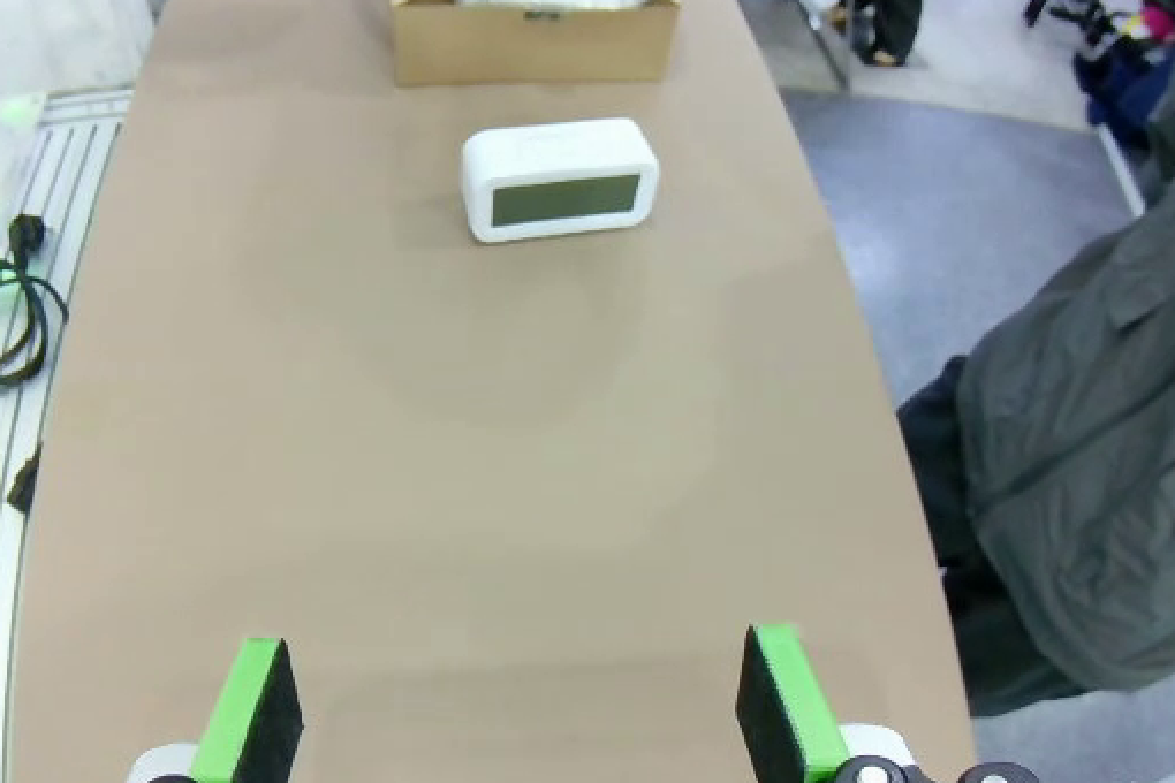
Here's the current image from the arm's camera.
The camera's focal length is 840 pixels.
The width of the clock is 8.2 cm.
From the camera's viewpoint, the farther of the cardboard box and the clock is the cardboard box.
The longest measurement of the clock is around 13.8 cm.
